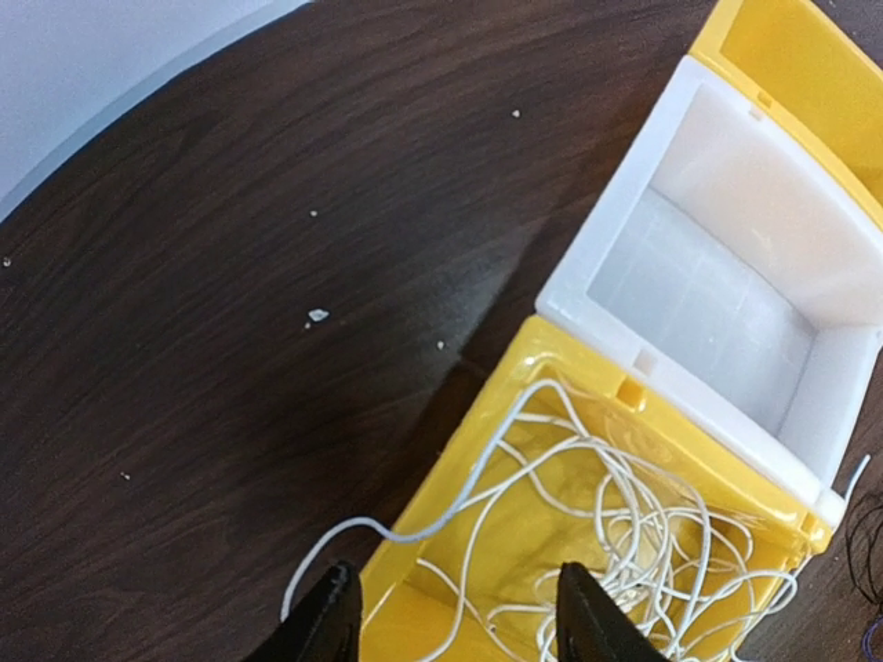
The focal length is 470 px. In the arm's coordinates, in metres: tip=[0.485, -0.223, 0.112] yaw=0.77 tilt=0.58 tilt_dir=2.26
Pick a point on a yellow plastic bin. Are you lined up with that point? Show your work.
Yellow plastic bin: at (526, 538)
Going straight down, the gripper lands at: (446, 504)
Gap right in the image ≈ 0.035 m
Gap up in the image ≈ -0.016 m
Image right, in the arm's axes = (cos(yaw), sin(yaw)) = (cos(0.77), sin(0.77)) = (0.718, 0.696)
Image up, in the arm's axes = (-sin(yaw), cos(yaw)) = (-0.696, 0.718)
Move = gap right * image right + gap up * image up = 0.035 * (0.718, 0.696) + (-0.016) * (-0.696, 0.718) = (0.036, 0.013) m
Target = tip + move = (0.485, -0.223) + (0.036, 0.013) = (0.521, -0.210) m
Length of the move = sqrt(0.036^2 + 0.013^2) = 0.038 m
Lined up (within 0.02 m)? 0.038 >= 0.02, so no
